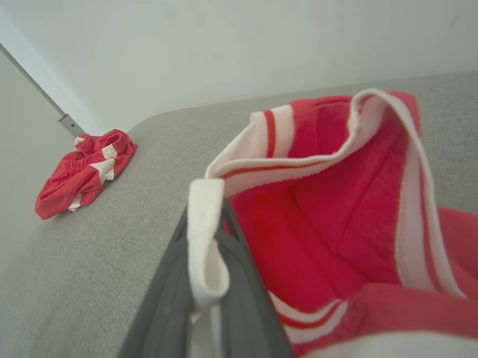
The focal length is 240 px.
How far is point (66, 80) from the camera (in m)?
0.879
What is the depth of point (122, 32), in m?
0.601
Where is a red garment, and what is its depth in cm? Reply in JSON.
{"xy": [91, 165], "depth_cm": 36.4}
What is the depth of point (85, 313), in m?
0.231
